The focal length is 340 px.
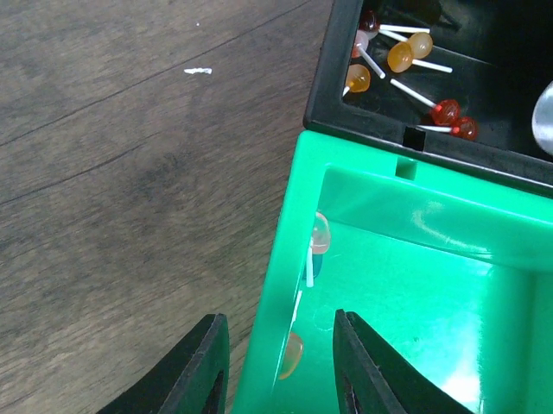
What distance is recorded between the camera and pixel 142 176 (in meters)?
0.175

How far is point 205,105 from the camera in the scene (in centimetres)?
18.5

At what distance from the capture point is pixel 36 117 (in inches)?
6.83

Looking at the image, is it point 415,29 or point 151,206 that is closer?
point 151,206

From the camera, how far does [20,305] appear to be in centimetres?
15.9

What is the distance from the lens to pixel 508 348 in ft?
0.584

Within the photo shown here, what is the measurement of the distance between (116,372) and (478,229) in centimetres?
17.3

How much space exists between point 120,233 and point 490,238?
0.170m

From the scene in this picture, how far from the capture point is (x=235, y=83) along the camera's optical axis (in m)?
0.189

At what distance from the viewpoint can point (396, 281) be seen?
177mm

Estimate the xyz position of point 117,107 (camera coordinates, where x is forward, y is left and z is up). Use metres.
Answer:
(0.179, 0.087, 0.055)

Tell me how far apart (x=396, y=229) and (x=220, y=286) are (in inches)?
3.58

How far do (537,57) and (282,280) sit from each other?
0.213 meters

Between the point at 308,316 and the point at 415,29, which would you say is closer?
the point at 308,316

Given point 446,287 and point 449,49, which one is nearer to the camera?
point 446,287

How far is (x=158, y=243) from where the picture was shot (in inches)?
6.72

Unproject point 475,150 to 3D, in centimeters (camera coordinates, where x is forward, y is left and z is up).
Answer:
(10.9, -6.4, 1.9)

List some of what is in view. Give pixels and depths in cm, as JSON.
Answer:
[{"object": "green bin", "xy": [415, 285], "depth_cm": 17.8}, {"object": "table", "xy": [130, 172], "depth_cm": 17.4}]
